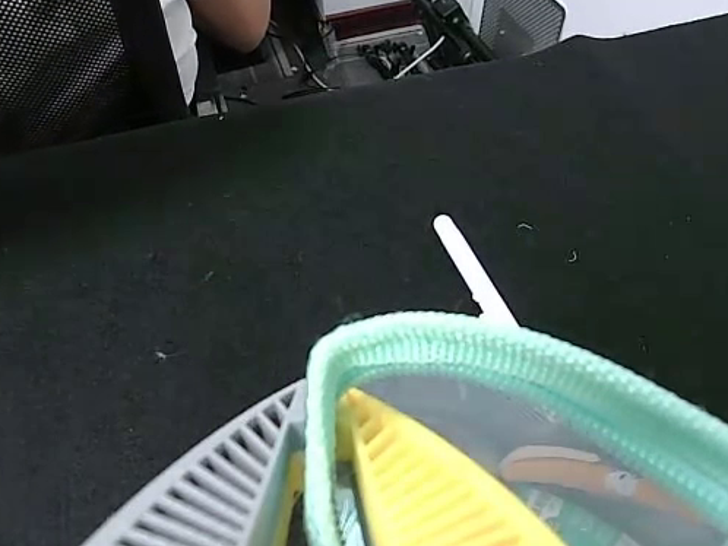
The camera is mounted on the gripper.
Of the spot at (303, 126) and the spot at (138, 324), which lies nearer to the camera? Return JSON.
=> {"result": "spot at (138, 324)"}
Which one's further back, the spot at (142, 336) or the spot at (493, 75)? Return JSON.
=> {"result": "spot at (493, 75)"}
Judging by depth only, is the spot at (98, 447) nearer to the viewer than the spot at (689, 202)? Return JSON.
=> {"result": true}
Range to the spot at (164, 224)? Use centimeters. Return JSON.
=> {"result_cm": 35.5}
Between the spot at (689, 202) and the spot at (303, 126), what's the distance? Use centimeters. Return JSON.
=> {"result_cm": 21.4}
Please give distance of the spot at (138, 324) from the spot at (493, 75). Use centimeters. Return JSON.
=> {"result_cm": 25.1}
